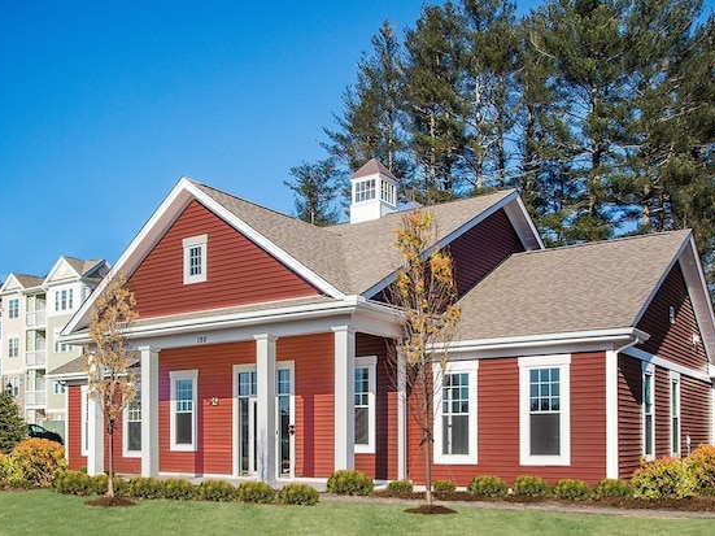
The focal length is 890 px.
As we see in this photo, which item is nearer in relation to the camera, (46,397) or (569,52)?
(569,52)

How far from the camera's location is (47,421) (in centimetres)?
5170

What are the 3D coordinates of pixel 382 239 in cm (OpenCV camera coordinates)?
(63, -73, 2261)

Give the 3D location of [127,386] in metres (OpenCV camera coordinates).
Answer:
(-4.55, 2.34, 17.58)

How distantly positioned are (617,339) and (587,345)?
0.69 m

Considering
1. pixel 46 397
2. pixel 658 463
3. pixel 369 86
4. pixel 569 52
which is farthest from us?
pixel 46 397

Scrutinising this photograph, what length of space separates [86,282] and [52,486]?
3602 centimetres

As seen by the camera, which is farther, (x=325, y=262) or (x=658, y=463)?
(x=325, y=262)

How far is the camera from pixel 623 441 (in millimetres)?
17324

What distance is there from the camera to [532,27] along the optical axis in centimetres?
4178

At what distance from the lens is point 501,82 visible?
43.0 meters

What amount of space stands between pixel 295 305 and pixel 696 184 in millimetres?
21780

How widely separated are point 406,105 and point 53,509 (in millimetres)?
33319

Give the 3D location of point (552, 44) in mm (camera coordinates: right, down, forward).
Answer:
(8357, -9582, 38119)

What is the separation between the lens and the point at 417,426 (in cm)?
1989

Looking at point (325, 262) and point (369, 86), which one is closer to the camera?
point (325, 262)

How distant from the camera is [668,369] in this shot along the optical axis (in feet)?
68.0

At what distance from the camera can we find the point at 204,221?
70.8 feet

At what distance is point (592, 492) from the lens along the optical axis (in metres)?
16.2

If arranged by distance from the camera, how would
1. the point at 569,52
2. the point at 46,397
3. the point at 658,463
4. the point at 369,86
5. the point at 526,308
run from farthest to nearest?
the point at 46,397, the point at 369,86, the point at 569,52, the point at 526,308, the point at 658,463

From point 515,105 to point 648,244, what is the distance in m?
22.6

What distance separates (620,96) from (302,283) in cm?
2422

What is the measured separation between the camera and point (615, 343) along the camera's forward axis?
1720 centimetres
